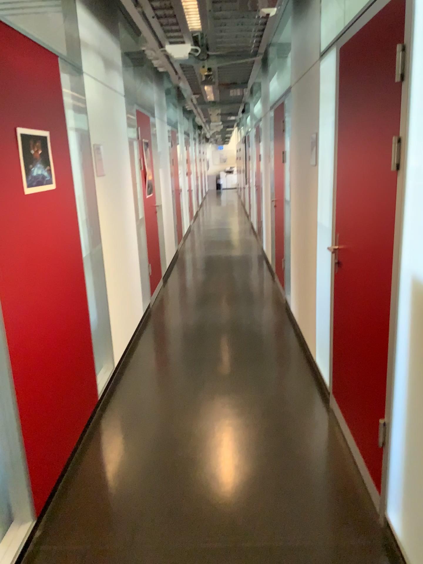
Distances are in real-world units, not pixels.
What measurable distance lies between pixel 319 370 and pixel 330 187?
129 cm

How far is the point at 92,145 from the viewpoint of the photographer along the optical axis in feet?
10.9

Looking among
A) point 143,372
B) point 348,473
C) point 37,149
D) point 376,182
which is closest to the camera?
point 376,182

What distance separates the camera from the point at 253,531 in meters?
2.01

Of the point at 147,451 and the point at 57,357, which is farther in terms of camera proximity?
the point at 147,451

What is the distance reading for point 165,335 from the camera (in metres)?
4.37

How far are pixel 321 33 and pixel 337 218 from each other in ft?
4.16

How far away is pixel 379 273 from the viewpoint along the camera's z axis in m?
1.88

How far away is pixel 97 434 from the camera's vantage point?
2.80m

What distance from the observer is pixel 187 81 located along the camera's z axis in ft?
13.4

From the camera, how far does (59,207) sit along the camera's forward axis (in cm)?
245

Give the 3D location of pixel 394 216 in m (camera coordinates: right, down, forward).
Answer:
(0.65, -0.21, 1.64)

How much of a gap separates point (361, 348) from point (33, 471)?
1.60m

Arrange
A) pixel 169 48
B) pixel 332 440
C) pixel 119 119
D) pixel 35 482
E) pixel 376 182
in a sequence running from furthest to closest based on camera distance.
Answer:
pixel 119 119, pixel 169 48, pixel 332 440, pixel 35 482, pixel 376 182

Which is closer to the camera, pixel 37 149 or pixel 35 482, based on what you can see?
pixel 35 482

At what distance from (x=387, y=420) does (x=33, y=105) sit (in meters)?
2.06

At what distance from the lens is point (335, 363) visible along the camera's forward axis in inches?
103

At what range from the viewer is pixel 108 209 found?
3.61m

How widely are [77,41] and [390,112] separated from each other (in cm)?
218

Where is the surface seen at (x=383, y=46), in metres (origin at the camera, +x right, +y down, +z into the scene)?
(0.66, -0.87, 1.78)

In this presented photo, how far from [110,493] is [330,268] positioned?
1.72m

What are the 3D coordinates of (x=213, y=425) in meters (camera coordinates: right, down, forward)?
(0.02, 0.90, 2.82)

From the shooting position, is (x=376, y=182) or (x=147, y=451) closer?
(x=376, y=182)
